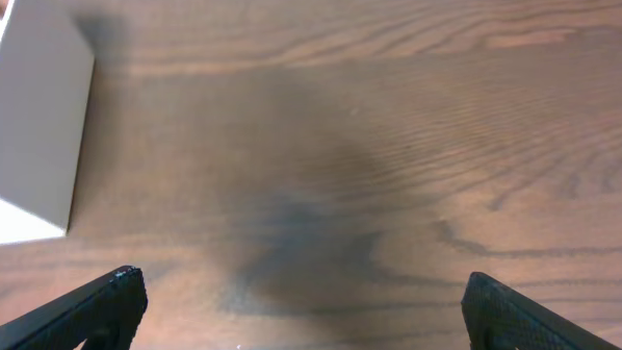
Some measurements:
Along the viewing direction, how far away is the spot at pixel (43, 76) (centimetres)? 23.9 cm from the camera.
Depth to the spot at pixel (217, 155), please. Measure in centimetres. I'd say 29.1 cm.
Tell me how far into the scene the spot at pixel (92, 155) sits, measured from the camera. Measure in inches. Looks like 11.1 in.
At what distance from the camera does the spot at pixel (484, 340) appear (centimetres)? That's 8.7 cm.
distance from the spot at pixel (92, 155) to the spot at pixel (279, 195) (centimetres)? roughly 16.5 cm
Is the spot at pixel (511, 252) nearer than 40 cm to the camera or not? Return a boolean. true
